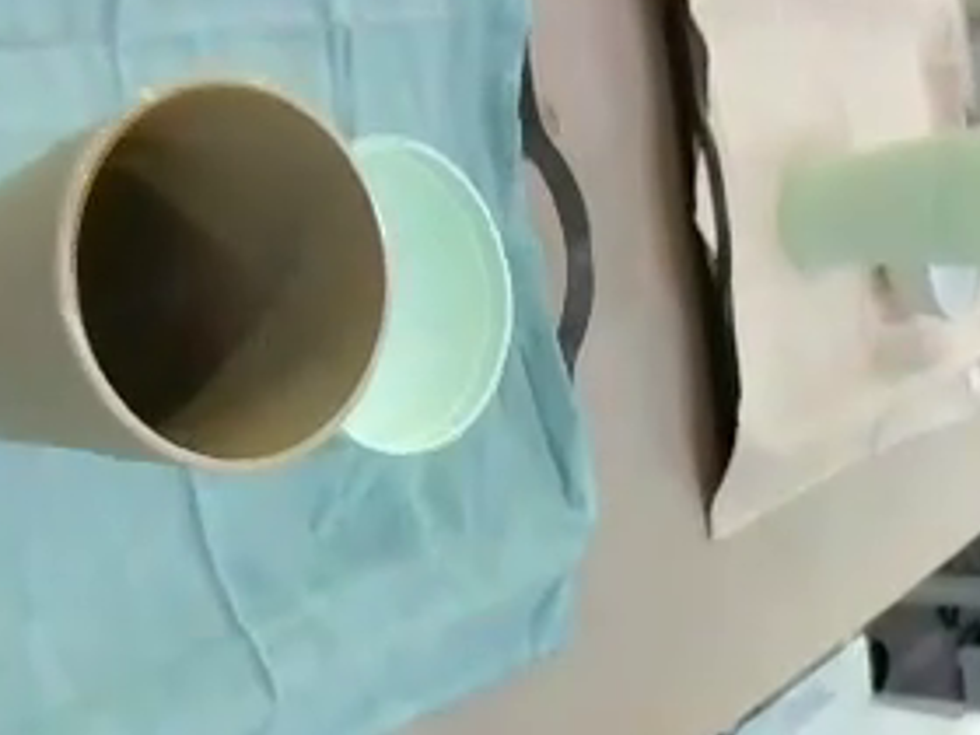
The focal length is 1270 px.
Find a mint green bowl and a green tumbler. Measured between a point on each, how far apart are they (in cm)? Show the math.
Mint green bowl: at (446, 344), depth ≈ 46.9 cm
Green tumbler: at (974, 197), depth ≈ 63.5 cm
Gap in the image plane ≈ 28.5 cm
Depth gap = 63.5 - 46.9 = 16.6 cm
Distance = sqrt(gap in the image plane^2 + depth gap^2) = sqrt(28.5^2 + 16.6^2) = 33.0 cm
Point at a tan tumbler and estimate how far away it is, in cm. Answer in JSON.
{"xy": [166, 295], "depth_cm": 33.9}
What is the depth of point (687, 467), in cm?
69.1
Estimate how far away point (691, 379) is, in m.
0.69
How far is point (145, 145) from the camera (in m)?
0.28
